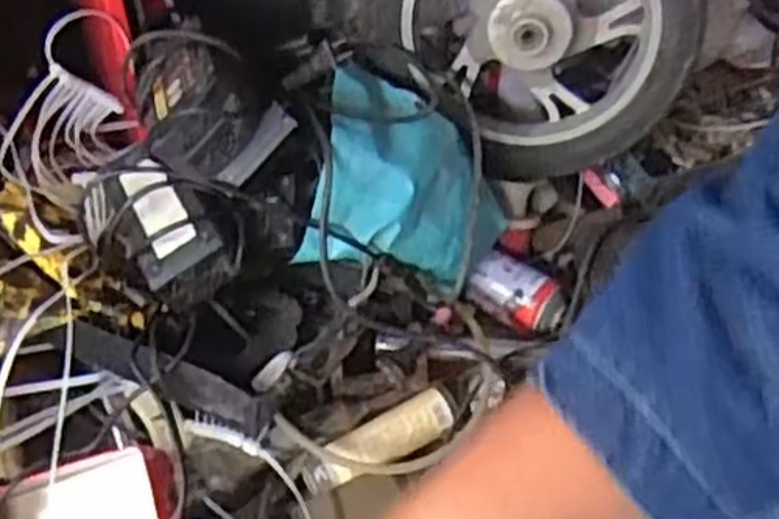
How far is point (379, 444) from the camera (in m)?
0.872
